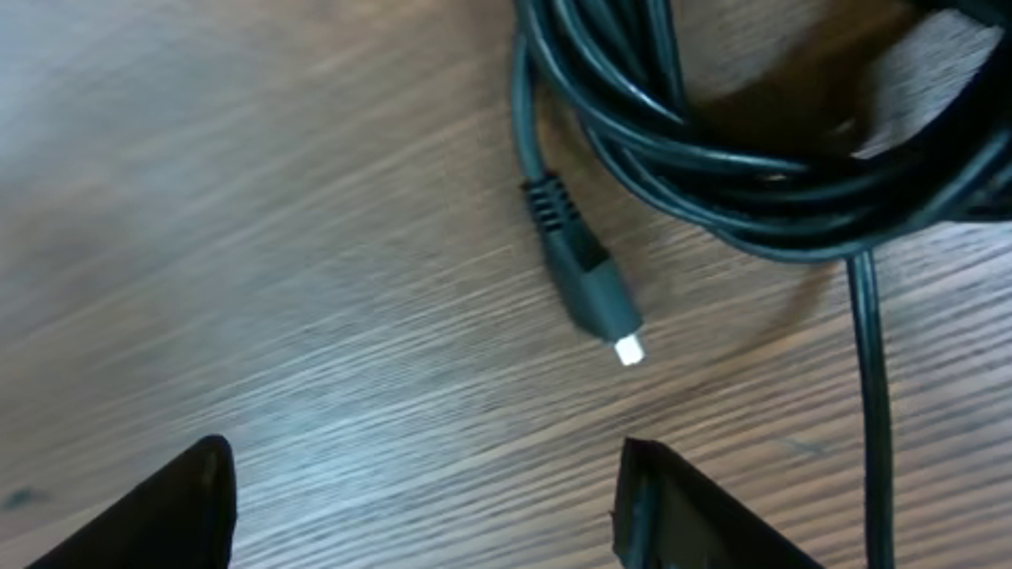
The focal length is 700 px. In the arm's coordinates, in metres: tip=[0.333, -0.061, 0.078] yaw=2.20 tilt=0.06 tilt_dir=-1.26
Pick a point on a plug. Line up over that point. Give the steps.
Plug: pixel (583, 269)
Where the gripper would land: (458, 216)
Gap right in the picture ≈ 0.029 m
Gap up in the picture ≈ -0.005 m
Picture right, in the arm's axes = (cos(yaw), sin(yaw)) = (cos(2.20), sin(2.20)) = (-0.589, 0.808)
Picture up, in the arm's axes = (-sin(yaw), cos(yaw)) = (-0.808, -0.589)
Move = gap right × picture right + gap up × picture up = 0.029 × (-0.589, 0.808) + (-0.005) × (-0.808, -0.589) = (-0.013, 0.026) m
Goal = tip + move = (0.333, -0.061) + (-0.013, 0.026) = (0.320, -0.035) m
Distance to move = √((-0.013)² + 0.026²) = 0.029 m
Already lined up (within 0.02 m)? 0.029 ≥ 0.02, so no
